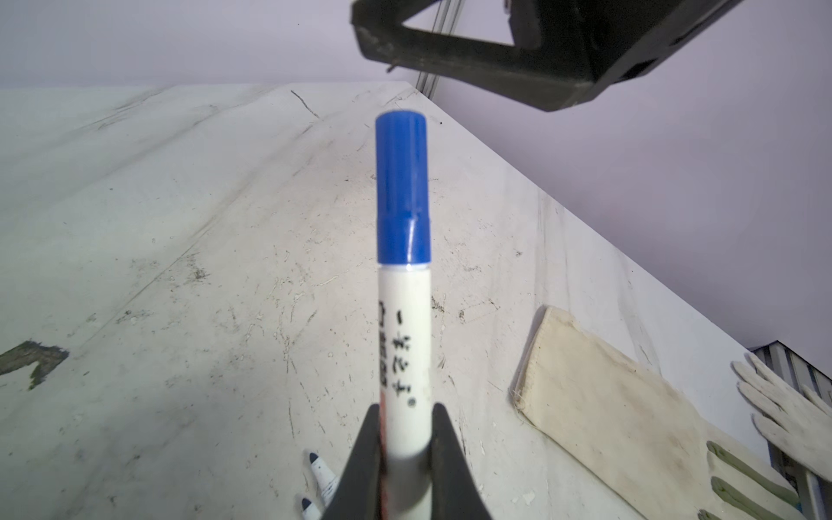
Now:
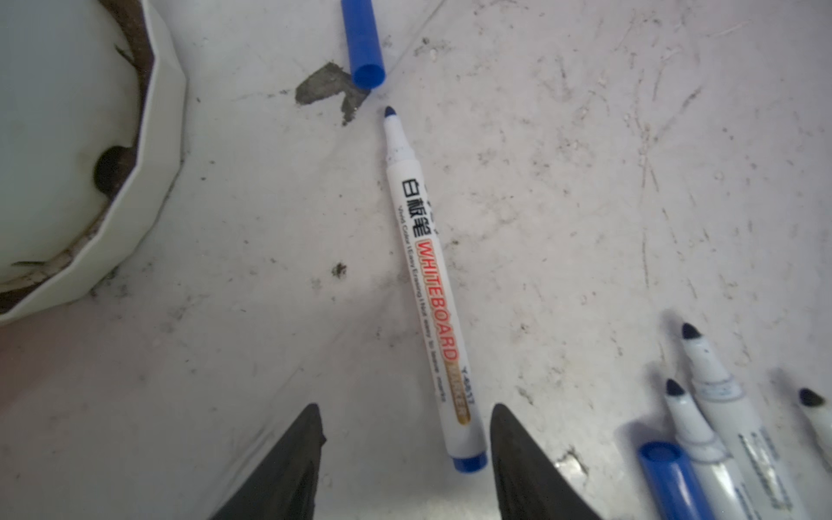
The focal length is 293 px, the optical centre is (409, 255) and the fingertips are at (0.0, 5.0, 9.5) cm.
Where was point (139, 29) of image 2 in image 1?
out of view
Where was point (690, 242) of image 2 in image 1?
[317, 398]
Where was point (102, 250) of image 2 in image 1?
out of view
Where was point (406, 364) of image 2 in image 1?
out of view
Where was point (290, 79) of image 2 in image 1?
out of view
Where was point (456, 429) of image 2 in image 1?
out of view
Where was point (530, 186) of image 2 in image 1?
[207, 393]
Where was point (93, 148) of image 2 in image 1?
out of view
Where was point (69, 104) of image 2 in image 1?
out of view
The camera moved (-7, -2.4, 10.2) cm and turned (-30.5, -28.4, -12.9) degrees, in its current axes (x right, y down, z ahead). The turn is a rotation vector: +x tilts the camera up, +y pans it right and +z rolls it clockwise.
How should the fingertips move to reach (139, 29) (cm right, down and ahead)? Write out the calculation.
In image 1: out of view, so can't triangulate
Depth: about 11.9 cm
Right of the camera: about -11.0 cm
Down from the camera: about -8.6 cm
Offset = (right, down, depth) - fingertips = (-11.0, -8.6, 11.9) - (0.0, 5.0, 9.5) = (-11.0, -13.6, 2.4) cm
Between the fingers? no
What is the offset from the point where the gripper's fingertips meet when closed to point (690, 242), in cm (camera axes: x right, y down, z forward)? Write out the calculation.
In image 1: (317, 398)
Lens distortion: small
With the camera's turn undone = (317, 398) rotated by (30.5, 28.4, 12.9) degrees = (460, 223)
Disparity in x = 460 - 690 = -230 px
Pixels from centre = 460 - 409 = 51 px
Depth = (focal length * move right - pixels from centre * move ahead) / disparity = (293 * (-7) - 51 * 10.2) / (-230) = (-2051 - 520.2) / (-230) = -2571.2 / (-230) = 11.2 cm
Right of the camera = (x - centre x) * depth / focal length = (690 - 409) * 11.2 / 293 = 10.7 cm
Down from the camera = (y - centre y) * depth / focal length = (242 - 255) * 11.2 / 293 = -0.5 cm
Offset = (right, down, depth) - fingertips = (10.7, -0.5, 11.2) - (0.0, 5.0, 9.5) = (10.7, -5.5, 1.7) cm
Between the fingers? no
